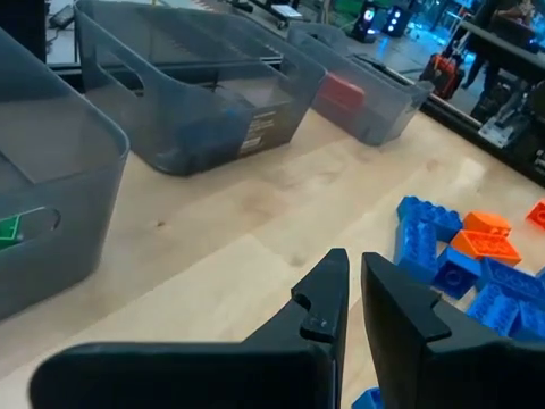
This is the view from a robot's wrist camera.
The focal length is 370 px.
What's the distance between the gripper's fingertips and the orange brick near <489, 223>? In cm, please. Format: JSON
Answer:
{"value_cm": 31.9}
Fingertip proximity: the blue block near <459, 268> or the orange block near <479, 244>? Format: JSON
Answer:
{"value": "blue block"}
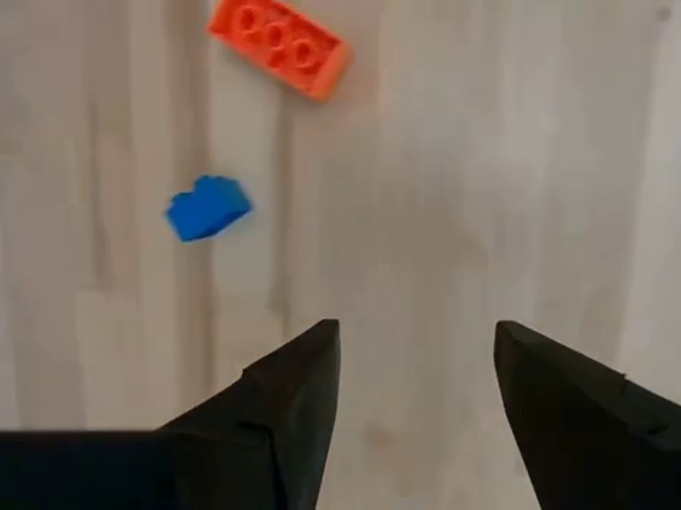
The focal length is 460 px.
What's the distance between the gripper's fingertips and the small blue block near <203, 210>? In cm, please. Format: JSON
Answer:
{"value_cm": 16.7}
